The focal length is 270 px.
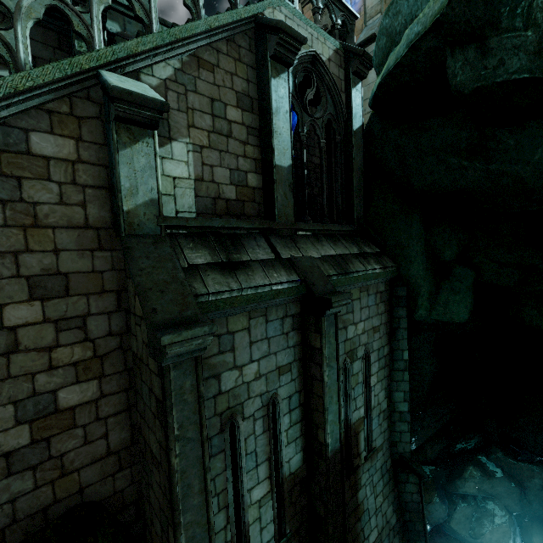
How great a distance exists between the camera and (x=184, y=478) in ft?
11.8

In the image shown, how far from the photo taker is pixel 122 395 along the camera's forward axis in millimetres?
4500

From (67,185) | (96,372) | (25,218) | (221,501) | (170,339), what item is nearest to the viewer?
(170,339)

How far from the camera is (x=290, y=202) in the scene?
6363 millimetres

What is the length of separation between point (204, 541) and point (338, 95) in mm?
10242

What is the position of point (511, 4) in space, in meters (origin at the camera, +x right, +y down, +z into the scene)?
(3.15, -3.51, 3.57)

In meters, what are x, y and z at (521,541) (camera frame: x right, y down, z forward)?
(12.04, 13.02, 13.08)

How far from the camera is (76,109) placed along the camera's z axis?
4.04 metres

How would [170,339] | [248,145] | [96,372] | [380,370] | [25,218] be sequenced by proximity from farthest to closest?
[380,370] > [248,145] > [96,372] > [25,218] > [170,339]

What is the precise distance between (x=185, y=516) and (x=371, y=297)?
20.4ft

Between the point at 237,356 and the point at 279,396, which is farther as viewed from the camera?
the point at 279,396

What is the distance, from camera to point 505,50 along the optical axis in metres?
3.82

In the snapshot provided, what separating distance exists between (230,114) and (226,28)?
162cm

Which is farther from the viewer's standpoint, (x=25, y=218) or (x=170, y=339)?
(x=25, y=218)

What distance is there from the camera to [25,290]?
3.70m

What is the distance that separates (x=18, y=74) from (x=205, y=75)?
9.96 feet

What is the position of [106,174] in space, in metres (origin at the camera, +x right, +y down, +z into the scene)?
(-2.61, -1.54, 4.29)

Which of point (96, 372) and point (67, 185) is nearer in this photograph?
point (67, 185)

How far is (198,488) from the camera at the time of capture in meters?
3.73

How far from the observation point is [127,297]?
4410 mm

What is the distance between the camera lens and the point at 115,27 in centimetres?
634

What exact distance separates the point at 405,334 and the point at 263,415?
5440mm

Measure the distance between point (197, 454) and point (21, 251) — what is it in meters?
3.64
